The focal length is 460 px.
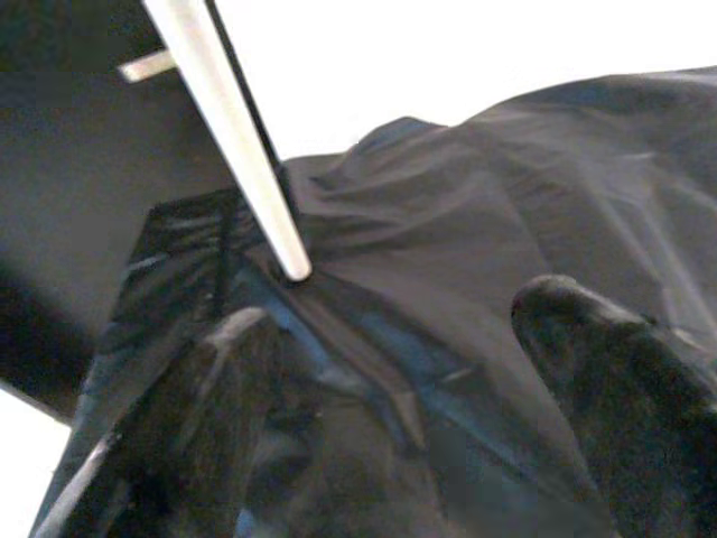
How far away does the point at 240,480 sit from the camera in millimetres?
79

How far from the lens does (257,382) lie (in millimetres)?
85

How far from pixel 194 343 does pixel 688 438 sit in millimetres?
73

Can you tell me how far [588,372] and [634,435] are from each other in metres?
0.013

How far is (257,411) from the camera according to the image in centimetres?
8.7

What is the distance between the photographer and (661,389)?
62 millimetres

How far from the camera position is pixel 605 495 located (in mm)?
71

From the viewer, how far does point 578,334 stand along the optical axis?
0.264 ft

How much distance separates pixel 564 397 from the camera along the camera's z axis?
84 mm

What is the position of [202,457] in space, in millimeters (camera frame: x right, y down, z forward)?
(-23, 27, 65)

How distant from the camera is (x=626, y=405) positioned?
68mm

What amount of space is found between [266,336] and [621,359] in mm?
65

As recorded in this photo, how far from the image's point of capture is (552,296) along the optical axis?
0.092 m

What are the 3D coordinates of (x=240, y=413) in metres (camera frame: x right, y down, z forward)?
(-0.021, 0.024, 0.077)

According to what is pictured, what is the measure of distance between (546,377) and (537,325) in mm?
11

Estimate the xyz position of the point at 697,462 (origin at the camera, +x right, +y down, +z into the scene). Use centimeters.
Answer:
(4.1, 2.3, 5.5)
